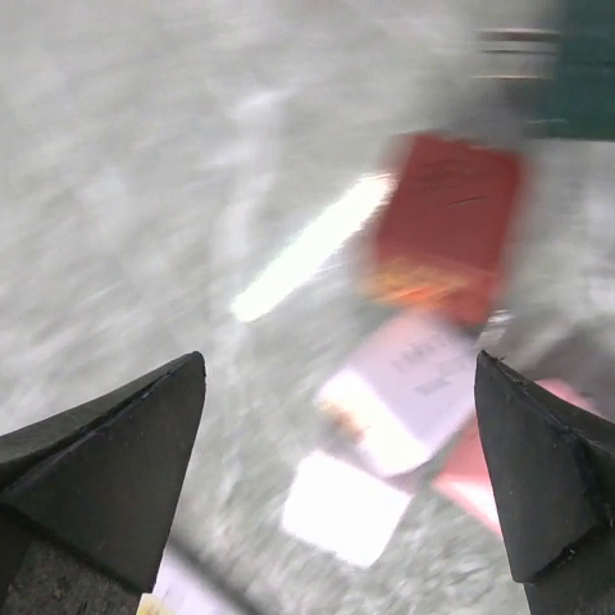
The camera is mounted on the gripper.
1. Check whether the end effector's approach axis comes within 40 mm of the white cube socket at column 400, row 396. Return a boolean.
False
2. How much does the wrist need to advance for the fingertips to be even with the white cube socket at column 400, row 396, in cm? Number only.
2.8
